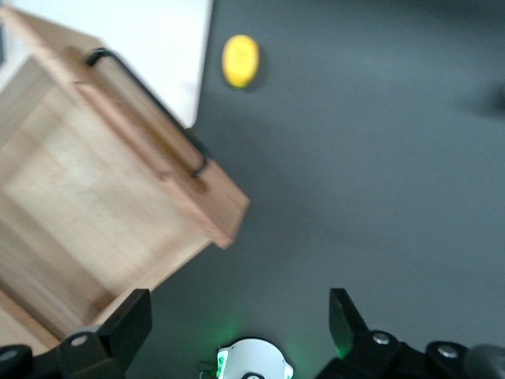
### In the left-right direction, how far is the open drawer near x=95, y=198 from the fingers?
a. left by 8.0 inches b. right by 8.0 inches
a.

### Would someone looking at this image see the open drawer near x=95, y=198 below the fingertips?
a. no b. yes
a.

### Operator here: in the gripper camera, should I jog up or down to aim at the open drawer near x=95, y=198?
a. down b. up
b.

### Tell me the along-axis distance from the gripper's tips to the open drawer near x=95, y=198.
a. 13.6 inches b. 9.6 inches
b.

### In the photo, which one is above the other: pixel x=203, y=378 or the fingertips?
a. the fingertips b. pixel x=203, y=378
a.

